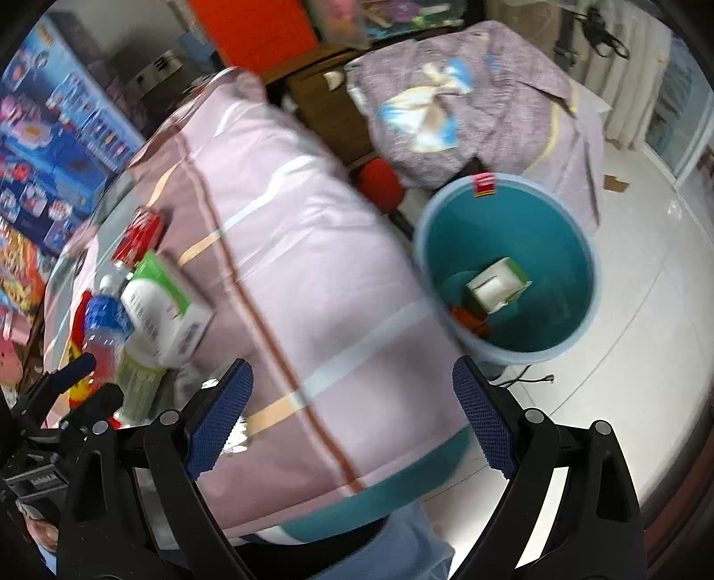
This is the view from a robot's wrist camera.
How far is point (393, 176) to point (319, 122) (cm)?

I'd say 27.0 cm.

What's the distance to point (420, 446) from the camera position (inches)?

Depth: 6.2 in.

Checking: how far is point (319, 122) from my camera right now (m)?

The camera is 0.568 m from point (319, 122).

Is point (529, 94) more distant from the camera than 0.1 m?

Yes

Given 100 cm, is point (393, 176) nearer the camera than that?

Yes

